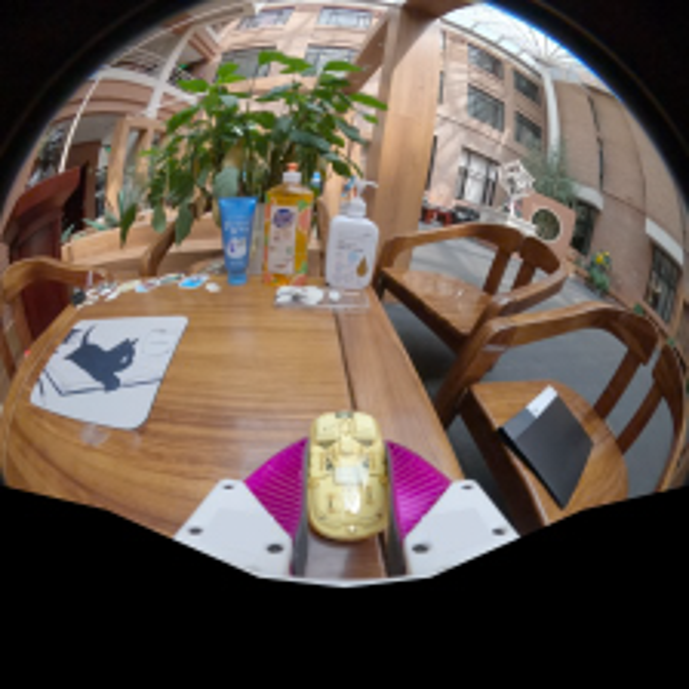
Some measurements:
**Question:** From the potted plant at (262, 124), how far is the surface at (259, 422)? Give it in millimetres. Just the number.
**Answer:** 988

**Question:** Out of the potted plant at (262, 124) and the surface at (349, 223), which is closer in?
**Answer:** surface at (349, 223)

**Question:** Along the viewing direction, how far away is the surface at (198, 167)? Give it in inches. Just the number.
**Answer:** 25

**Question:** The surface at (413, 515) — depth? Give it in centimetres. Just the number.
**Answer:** 8

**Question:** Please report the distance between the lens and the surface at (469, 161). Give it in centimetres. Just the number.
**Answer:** 561

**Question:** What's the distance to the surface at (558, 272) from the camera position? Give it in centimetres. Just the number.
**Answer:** 74

